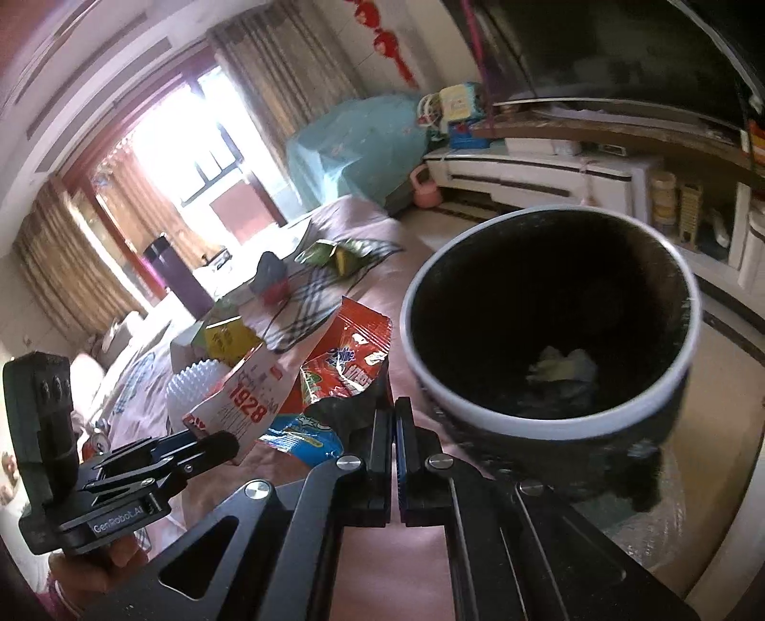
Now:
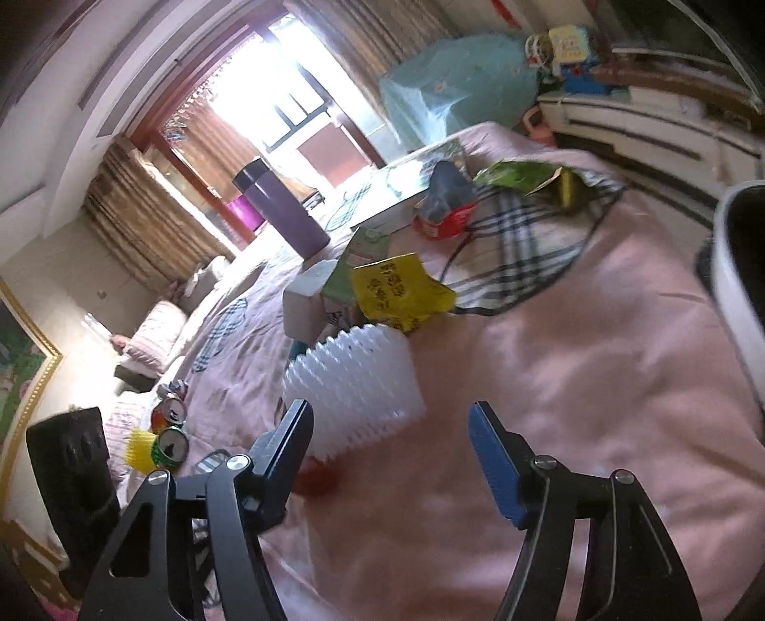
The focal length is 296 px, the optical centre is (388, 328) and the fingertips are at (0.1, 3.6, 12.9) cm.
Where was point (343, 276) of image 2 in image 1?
[202, 333]
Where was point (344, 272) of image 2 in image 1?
[203, 330]
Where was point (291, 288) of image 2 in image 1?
[176, 342]
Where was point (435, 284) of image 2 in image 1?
[252, 336]
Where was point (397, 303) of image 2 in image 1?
[228, 348]
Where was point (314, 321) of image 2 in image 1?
[189, 362]
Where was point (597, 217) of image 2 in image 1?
[358, 279]
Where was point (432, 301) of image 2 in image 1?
[249, 347]
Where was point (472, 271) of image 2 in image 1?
[281, 326]
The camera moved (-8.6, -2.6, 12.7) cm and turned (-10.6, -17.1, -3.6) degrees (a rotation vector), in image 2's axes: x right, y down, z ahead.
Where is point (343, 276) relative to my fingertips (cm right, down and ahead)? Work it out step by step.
Match in image 1: (202, 333)
Lens distortion: too large to triangulate
Depth: about 23.6 cm
Right of the camera: about -3.7 cm
Down from the camera: about -4.3 cm
From the fingertips = (right, down, depth) - fingertips = (-3.7, -4.3, 23.6) - (0.1, 3.6, 12.9) = (-3.8, -7.9, 10.7) cm
Between the fingers? no
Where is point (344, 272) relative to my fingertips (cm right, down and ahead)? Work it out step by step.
Match in image 1: (203, 330)
Lens distortion: too large to triangulate
Depth: about 23.8 cm
Right of the camera = (x - centre x) * depth / focal length = (344 - 388) * 23.8 / 296 = -3.5 cm
Down from the camera = (y - centre y) * depth / focal length = (272 - 328) * 23.8 / 296 = -4.5 cm
From the fingertips = (right, down, depth) - fingertips = (-3.5, -4.5, 23.8) - (0.1, 3.6, 12.9) = (-3.6, -8.1, 10.9) cm
Between the fingers? no
